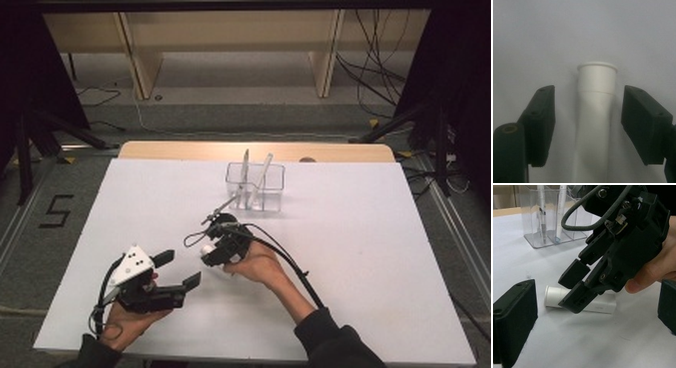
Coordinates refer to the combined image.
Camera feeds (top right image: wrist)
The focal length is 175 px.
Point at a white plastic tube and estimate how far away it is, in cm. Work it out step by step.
Pixel: (596, 111)
Opposite edges: (577, 121), (610, 123)
Size in pixels = √((610 - 577)² + (123 - 121)²) = 33 px
Real size ≈ 2.0 cm
Depth = focal length × real size / size in pixels = 175 × 2.0 / 33 = 10.6 cm
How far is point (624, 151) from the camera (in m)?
0.12
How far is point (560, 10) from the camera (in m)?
0.15
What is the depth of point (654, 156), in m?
0.07
